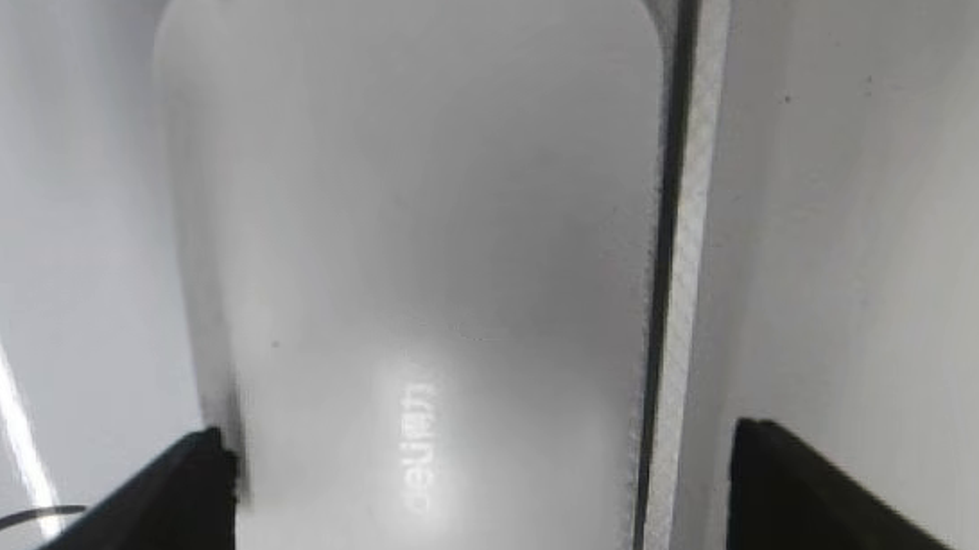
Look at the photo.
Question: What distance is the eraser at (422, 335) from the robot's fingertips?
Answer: 2.2 cm

